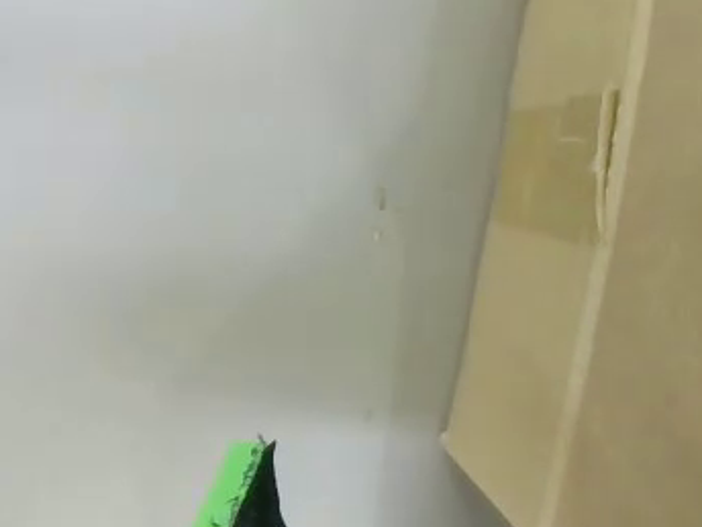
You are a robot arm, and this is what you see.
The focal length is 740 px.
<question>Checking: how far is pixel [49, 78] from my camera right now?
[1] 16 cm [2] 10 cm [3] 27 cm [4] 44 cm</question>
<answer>[3] 27 cm</answer>
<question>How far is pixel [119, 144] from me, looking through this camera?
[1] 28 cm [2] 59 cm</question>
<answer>[1] 28 cm</answer>
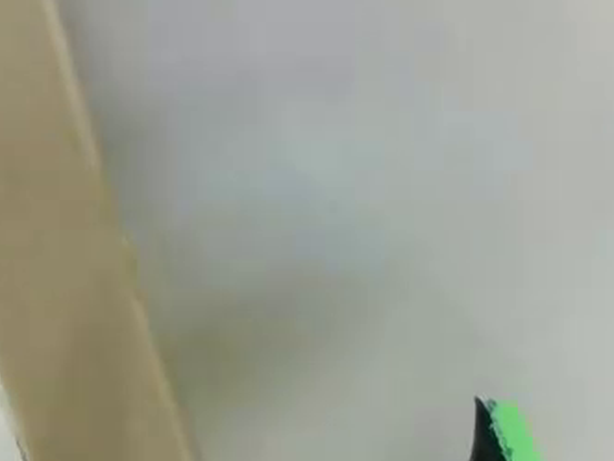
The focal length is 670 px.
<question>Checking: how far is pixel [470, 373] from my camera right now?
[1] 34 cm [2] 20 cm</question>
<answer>[1] 34 cm</answer>
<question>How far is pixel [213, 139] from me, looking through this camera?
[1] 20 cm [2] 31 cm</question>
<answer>[2] 31 cm</answer>
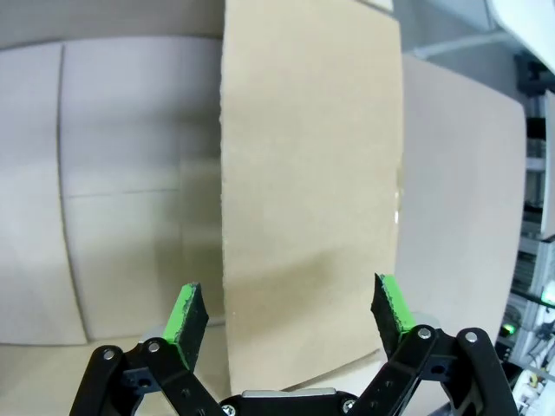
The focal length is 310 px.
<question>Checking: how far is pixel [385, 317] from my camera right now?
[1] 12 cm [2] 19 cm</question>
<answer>[1] 12 cm</answer>
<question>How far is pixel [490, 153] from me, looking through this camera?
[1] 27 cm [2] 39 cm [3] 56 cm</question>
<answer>[2] 39 cm</answer>
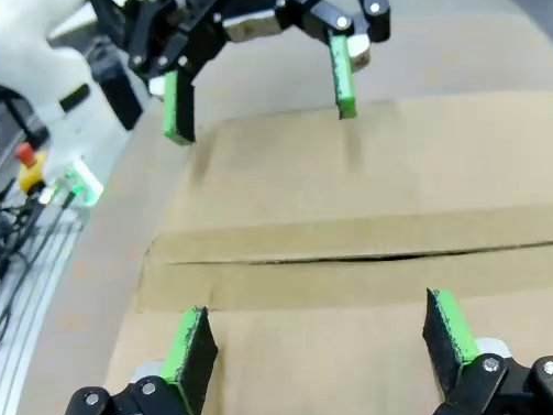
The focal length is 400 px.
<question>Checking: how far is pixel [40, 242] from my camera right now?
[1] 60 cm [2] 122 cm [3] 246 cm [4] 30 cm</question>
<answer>[1] 60 cm</answer>
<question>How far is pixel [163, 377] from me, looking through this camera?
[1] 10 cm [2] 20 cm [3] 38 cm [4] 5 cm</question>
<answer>[1] 10 cm</answer>
